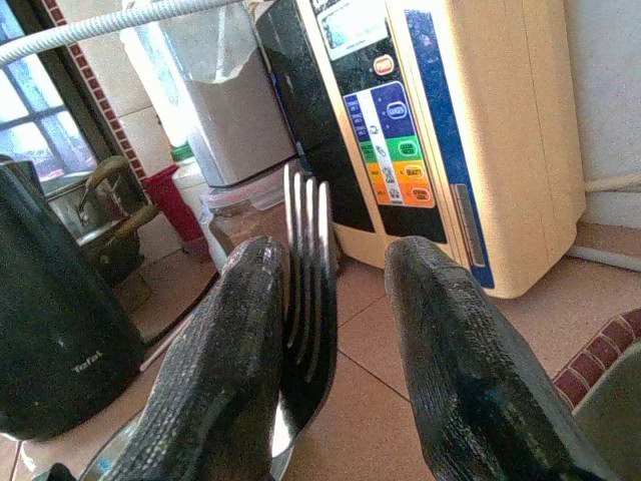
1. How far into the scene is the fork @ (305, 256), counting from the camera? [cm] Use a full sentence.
The fork @ (305, 256) sits 9.5 cm from the camera.
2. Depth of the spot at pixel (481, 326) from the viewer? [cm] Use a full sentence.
From the lens, the spot at pixel (481, 326) is about 6.3 cm away.
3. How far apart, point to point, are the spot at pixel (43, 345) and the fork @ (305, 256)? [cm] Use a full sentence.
As the crow flies, the spot at pixel (43, 345) to the fork @ (305, 256) is 39.9 cm.
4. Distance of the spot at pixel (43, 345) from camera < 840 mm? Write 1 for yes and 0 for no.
1
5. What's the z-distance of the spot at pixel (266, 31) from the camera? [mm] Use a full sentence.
Along the camera's viewing axis, the spot at pixel (266, 31) is 395 mm out.
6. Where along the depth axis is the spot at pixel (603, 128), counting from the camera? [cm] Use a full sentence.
Measured from the camera, the spot at pixel (603, 128) is 34.3 cm away.
